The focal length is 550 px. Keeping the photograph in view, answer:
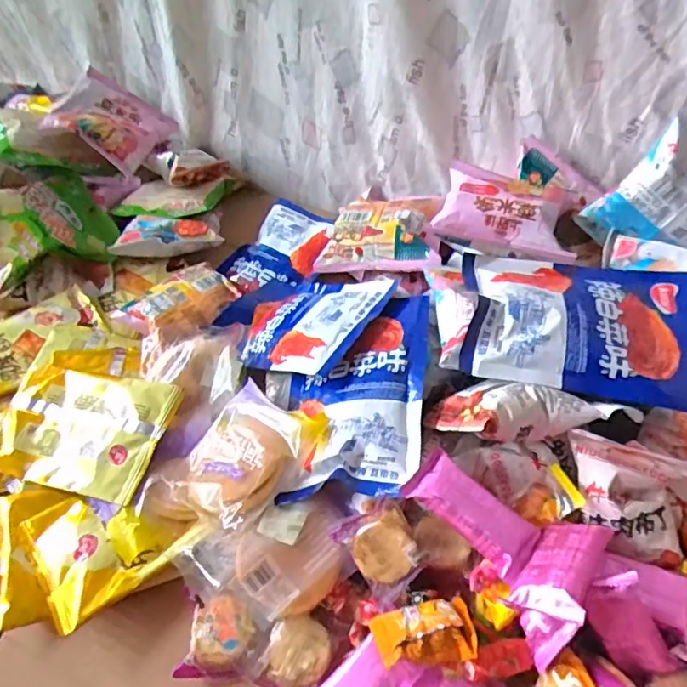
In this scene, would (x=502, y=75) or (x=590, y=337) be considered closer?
(x=590, y=337)

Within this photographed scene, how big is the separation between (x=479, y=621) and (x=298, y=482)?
0.15 m

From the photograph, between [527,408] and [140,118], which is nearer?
[527,408]

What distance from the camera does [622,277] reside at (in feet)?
1.41

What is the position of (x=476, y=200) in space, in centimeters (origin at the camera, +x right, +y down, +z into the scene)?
(11.2, -12.0, 46.1)

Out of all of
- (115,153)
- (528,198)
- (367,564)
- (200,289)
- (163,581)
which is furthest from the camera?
(115,153)

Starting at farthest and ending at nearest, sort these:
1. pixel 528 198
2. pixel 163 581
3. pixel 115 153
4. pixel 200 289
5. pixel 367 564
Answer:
pixel 115 153
pixel 200 289
pixel 528 198
pixel 163 581
pixel 367 564

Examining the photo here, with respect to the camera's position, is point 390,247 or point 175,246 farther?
point 175,246

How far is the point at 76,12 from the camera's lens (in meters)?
0.65

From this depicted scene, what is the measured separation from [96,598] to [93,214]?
0.42 metres

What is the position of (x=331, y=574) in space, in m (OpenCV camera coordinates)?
(-0.008, 0.155, 0.370)

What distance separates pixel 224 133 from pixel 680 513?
2.024 ft

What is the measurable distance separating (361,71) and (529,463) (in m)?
0.41

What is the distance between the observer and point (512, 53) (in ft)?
1.57

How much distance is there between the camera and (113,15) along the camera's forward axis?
0.64m

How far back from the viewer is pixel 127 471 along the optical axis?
42.4 cm

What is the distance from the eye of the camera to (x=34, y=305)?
59.4cm

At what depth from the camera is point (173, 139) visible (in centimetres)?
70.7

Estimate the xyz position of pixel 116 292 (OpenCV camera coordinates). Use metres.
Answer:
(-0.247, -0.056, 0.601)

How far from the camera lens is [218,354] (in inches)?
19.14

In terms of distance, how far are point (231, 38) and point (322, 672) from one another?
1.953 feet

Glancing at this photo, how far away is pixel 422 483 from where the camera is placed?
356 mm

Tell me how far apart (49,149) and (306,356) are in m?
0.42
